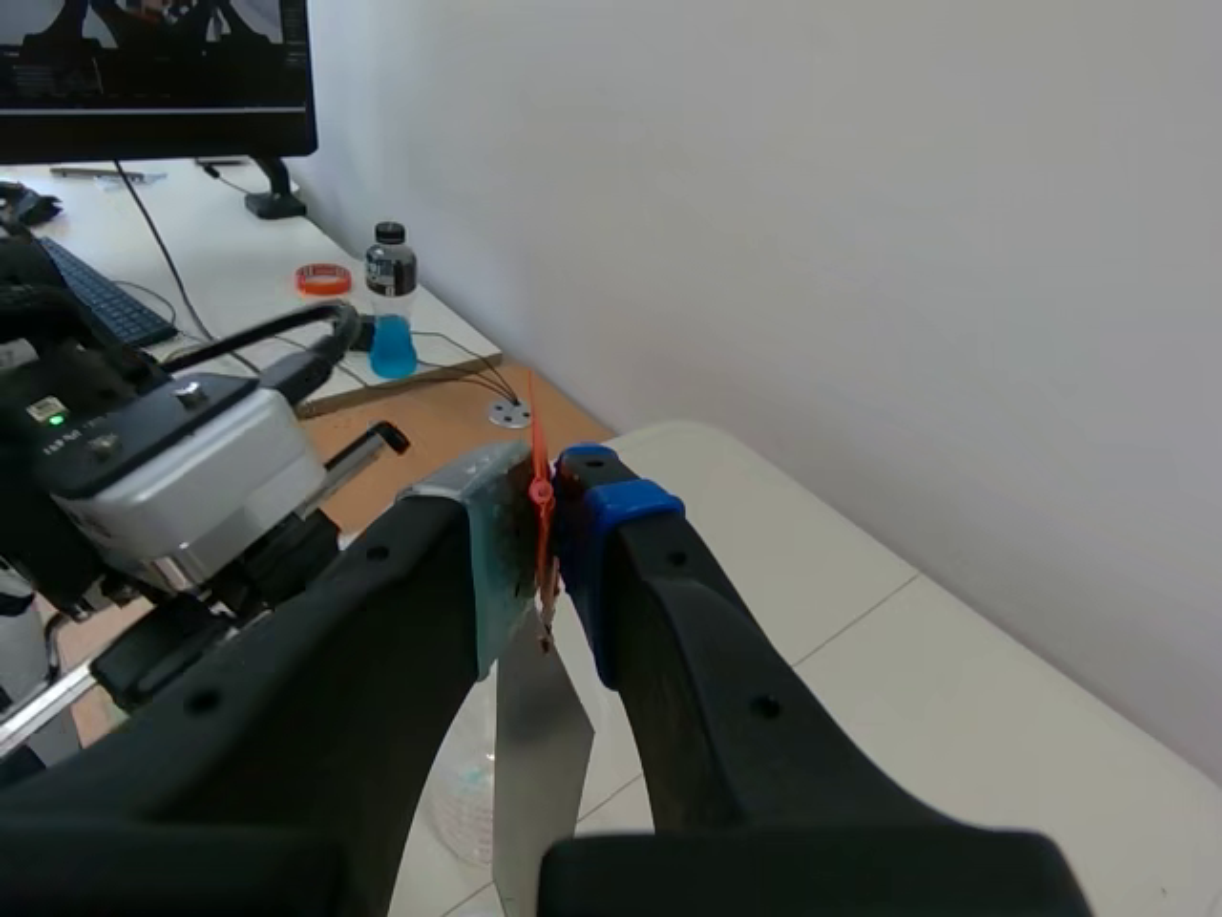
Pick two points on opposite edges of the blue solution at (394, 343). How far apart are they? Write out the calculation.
Physical size ≈ 9.5 cm
Edges: (394, 316), (394, 379)
Apparent size = 379 − 316 = 63 px
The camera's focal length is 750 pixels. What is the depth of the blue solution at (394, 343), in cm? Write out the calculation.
Depth = focal length × physical size / apparent size = 750 × 9.5 / 63 = 113.1 cm
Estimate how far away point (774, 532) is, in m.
0.633
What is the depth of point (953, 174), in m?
0.626
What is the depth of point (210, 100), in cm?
122.7
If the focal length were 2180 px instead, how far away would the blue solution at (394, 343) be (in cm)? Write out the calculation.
Depth = focal length × physical size / apparent size = 2180 × 9.5 / 63 = 328.7 cm
